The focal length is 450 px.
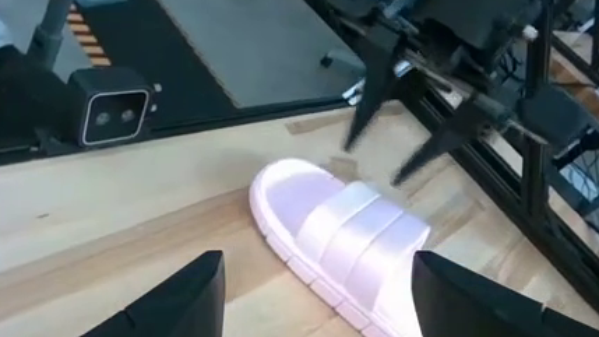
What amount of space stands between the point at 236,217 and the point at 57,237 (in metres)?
0.12

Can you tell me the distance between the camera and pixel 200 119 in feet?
1.30

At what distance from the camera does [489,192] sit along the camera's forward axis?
0.57m

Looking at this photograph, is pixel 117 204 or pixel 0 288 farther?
pixel 117 204

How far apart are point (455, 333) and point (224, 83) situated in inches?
77.83

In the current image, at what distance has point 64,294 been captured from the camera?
24.3cm

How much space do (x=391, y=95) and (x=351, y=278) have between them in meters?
0.37

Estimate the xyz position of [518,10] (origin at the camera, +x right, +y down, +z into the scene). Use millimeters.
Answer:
(123, -88, 262)

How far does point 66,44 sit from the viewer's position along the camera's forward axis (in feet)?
5.51

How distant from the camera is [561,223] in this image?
0.58 metres

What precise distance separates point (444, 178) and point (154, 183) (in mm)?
358

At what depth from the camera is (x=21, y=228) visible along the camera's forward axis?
25.6 centimetres

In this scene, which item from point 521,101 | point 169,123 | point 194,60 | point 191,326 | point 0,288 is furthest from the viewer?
point 194,60

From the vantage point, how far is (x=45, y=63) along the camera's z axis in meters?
0.85

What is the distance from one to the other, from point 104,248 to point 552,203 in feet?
1.90

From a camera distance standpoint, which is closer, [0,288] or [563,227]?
[0,288]

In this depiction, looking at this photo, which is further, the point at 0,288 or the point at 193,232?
the point at 193,232

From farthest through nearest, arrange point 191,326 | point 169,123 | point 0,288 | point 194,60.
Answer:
point 194,60, point 169,123, point 0,288, point 191,326

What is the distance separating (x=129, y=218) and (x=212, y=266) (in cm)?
22.2

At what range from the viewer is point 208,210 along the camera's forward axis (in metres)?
0.34

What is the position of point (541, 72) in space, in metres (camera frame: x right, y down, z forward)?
(0.271, -0.108, 0.522)

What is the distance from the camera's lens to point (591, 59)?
4.951 feet

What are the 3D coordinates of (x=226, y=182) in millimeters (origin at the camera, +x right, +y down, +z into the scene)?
(-59, 11, 364)
